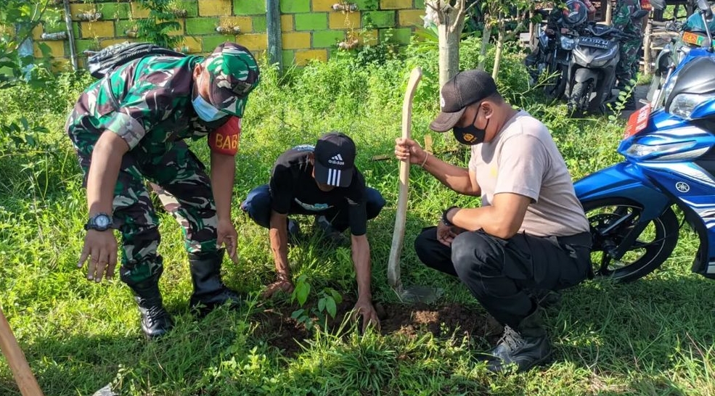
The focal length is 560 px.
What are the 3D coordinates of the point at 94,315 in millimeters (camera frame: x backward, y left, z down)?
(-3061, 1430, 638)

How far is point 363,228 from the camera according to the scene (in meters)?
3.03

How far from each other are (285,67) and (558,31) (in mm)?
3374

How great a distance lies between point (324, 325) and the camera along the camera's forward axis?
9.82 ft

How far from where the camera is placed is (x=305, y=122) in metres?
5.31

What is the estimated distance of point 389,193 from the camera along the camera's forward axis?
4273mm

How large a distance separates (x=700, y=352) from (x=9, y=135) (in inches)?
190

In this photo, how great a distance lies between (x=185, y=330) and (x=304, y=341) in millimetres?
609

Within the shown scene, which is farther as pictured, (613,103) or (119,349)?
(613,103)

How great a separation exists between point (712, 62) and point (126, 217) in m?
3.06

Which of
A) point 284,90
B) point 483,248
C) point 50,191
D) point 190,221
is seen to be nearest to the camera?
point 483,248

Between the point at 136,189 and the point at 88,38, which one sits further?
the point at 88,38

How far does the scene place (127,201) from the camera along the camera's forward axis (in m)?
2.61

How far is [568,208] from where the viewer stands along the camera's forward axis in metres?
2.74

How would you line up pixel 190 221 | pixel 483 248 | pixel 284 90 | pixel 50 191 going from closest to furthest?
pixel 483 248 < pixel 190 221 < pixel 50 191 < pixel 284 90

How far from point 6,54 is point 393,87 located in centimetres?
371

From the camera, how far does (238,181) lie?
4375mm

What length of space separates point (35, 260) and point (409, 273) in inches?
90.1

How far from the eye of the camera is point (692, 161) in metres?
2.97

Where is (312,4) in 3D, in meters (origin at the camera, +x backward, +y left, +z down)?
(-6.83, 0.55, -2.35)

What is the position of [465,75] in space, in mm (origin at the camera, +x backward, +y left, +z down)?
(-2562, -493, -557)

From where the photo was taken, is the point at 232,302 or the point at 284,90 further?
the point at 284,90

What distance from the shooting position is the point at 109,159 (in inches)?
91.8
